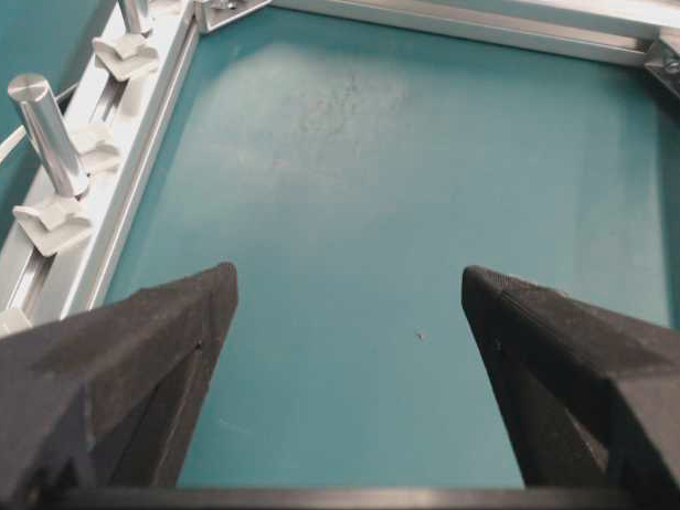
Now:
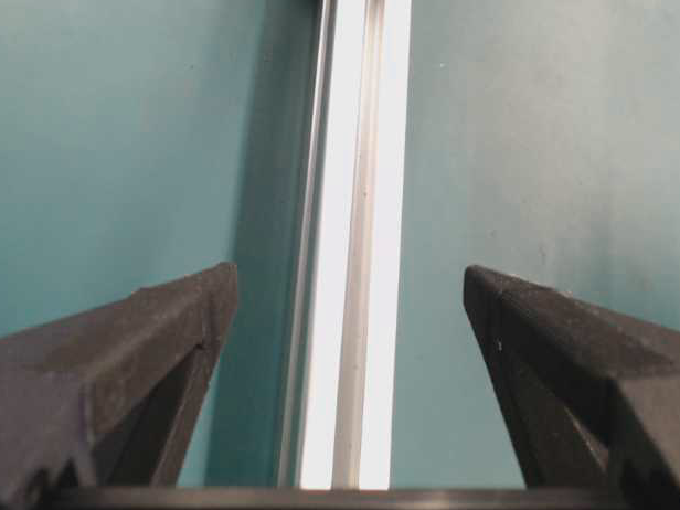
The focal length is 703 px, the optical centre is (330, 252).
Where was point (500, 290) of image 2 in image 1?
on the gripper
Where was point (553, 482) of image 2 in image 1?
on the gripper
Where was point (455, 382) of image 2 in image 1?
out of view
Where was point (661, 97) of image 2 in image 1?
out of view
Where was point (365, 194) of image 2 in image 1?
out of view
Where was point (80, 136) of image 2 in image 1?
hidden
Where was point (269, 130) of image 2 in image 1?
out of view
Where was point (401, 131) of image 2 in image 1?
out of view
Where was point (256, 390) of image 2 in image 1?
out of view
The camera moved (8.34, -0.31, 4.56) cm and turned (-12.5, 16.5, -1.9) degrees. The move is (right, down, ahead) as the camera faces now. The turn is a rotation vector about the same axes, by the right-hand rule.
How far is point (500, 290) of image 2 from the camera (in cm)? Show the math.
Same point in image 1: it moves with the camera, so can't triangulate
Estimated depth ≈ 12.6 cm
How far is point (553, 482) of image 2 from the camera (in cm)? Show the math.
Same point in image 1: it moves with the camera, so can't triangulate
Estimated depth ≈ 12.0 cm
